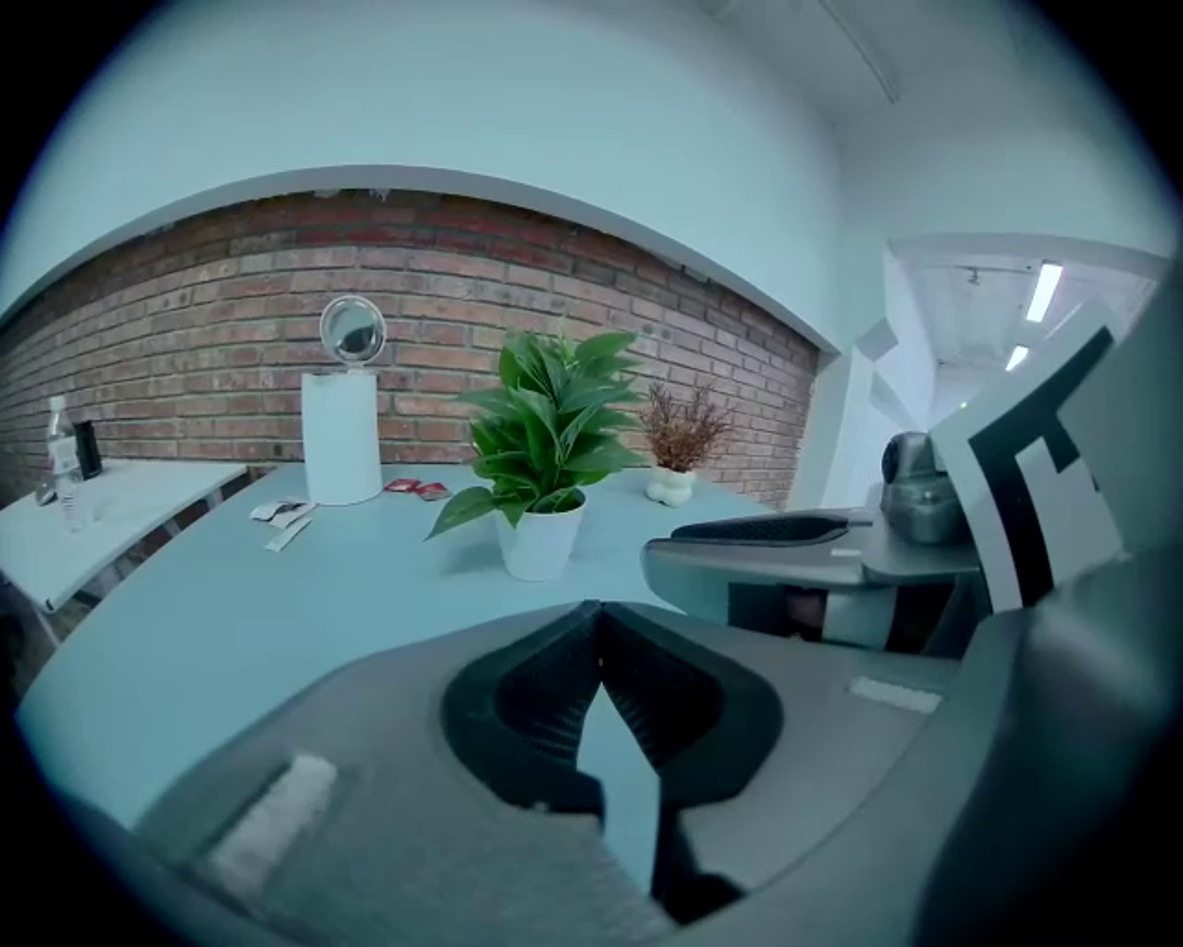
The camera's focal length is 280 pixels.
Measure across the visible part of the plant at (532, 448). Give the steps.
Real size ≈ 16.7 cm
Endpoints: (526, 336), (536, 511)
Size in the image = √((536 - 526)² + (511 - 336)²) = 175 px
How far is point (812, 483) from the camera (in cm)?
126.7
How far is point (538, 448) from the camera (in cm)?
23.3
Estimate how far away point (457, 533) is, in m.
0.363
